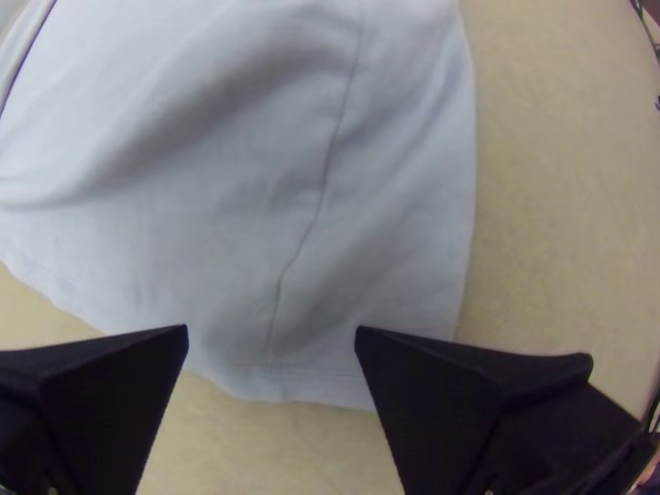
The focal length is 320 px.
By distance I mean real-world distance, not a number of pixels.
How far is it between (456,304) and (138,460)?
13.1 cm

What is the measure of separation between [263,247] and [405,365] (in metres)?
0.077

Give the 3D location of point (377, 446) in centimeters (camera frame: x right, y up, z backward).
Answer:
(2.6, -9.2, -12.7)

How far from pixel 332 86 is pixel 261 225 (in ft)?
0.241

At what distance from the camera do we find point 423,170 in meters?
0.132

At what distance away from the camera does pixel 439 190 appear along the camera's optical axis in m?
0.132

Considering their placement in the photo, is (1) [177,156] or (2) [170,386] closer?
(2) [170,386]

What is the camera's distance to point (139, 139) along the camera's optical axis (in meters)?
0.136

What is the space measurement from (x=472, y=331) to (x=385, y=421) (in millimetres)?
62

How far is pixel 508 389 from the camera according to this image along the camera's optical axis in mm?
47

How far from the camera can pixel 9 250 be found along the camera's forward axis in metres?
0.137

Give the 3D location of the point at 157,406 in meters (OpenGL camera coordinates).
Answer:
(-0.049, -0.048, -0.075)

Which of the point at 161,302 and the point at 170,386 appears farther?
the point at 161,302

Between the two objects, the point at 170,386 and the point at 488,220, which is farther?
the point at 488,220

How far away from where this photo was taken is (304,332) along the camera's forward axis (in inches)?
5.12

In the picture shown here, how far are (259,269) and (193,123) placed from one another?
0.079 metres

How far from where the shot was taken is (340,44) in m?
0.136

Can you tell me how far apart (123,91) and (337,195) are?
13.8 centimetres

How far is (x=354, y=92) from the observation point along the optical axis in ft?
0.441

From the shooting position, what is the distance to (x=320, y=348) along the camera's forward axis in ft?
0.425

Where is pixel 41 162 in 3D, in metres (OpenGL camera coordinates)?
(-0.186, 0.060, -0.138)
